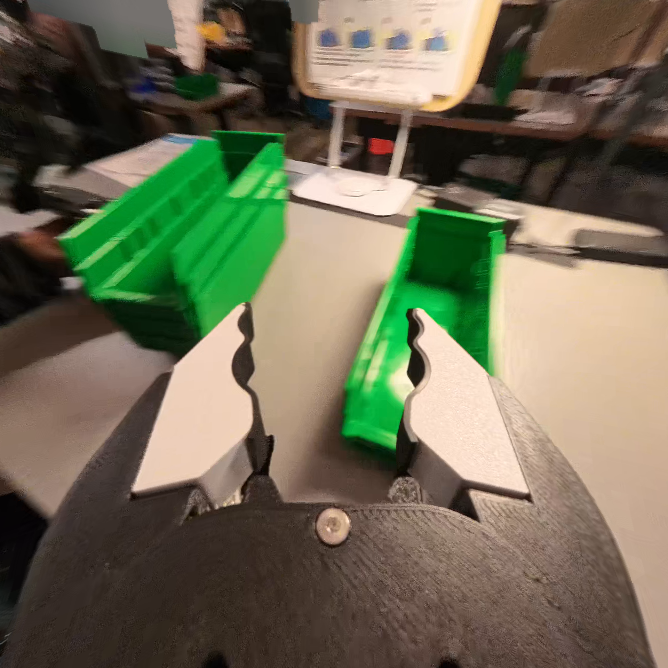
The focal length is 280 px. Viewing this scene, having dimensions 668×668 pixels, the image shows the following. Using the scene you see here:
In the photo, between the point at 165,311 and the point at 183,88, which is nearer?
the point at 165,311

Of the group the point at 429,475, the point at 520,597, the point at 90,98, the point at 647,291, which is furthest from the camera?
the point at 90,98

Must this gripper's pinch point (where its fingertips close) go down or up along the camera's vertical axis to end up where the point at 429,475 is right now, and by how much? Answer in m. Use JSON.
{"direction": "down", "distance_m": 0.049}

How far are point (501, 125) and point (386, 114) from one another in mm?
559

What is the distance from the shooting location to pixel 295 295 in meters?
0.41

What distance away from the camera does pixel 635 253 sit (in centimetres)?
42.9

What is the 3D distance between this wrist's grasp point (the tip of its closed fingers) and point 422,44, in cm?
55.5

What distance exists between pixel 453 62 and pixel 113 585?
0.66 m

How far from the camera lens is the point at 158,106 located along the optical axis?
6.607 feet

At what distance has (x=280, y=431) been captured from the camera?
0.939 feet

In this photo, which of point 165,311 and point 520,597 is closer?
point 520,597

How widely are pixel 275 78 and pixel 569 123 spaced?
3.35 m

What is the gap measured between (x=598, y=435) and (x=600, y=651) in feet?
1.09

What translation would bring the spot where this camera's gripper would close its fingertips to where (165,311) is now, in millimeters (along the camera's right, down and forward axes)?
(-159, -7, 112)

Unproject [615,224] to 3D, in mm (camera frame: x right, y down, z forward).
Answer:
(517, -200, 515)

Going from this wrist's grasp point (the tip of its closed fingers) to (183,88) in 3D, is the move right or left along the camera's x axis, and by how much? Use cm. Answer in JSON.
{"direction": "left", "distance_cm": 110.6}

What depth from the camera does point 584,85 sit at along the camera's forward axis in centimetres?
152.8

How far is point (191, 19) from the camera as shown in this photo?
7.111 feet

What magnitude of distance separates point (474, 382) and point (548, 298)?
1.349 feet

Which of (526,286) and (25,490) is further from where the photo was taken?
(526,286)

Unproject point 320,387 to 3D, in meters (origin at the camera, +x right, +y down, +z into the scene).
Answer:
(-0.016, 0.060, 0.318)

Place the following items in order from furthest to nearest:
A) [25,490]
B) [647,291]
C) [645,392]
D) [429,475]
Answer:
1. [647,291]
2. [645,392]
3. [25,490]
4. [429,475]

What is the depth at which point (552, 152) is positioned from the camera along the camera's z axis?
1412mm

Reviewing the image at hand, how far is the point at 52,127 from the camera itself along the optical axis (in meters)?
0.32

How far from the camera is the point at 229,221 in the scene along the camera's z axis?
300 millimetres

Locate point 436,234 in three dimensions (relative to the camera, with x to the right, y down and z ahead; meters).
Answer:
(0.137, -0.133, 0.374)

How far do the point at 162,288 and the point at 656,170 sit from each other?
163.54 inches
